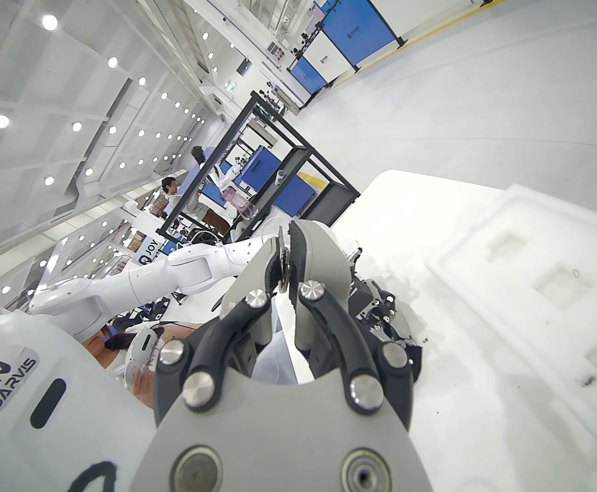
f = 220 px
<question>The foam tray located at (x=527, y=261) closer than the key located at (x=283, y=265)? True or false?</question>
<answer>False</answer>
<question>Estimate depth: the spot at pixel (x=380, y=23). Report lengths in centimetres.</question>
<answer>Approx. 315.6 cm</answer>
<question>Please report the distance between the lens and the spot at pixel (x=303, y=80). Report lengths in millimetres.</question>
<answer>Approx. 5704 mm</answer>
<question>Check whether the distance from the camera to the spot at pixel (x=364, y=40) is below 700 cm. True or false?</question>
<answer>True</answer>
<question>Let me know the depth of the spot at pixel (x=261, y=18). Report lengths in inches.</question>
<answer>Approx. 215.9 in</answer>
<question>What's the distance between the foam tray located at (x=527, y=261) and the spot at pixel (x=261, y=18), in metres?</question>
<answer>Approx. 7.726 m</answer>
